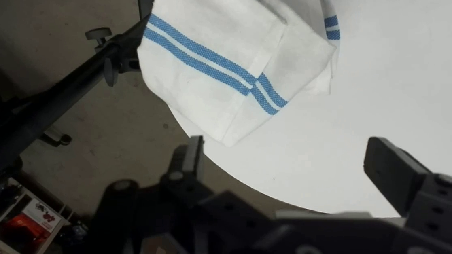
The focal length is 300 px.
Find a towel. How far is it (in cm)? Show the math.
Pixel: (231, 52)
Endpoints: (154, 0), (288, 100)
Size in pixels = √((288 - 154)² + (100 - 0)²) = 167 px
True size ≈ 15.7 cm
Distance from the camera = focal length × true size / size in pixels = 300 × 15.7 / 167 = 28.2 cm
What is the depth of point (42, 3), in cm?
131.7
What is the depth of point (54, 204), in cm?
211.9
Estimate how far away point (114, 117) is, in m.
1.642
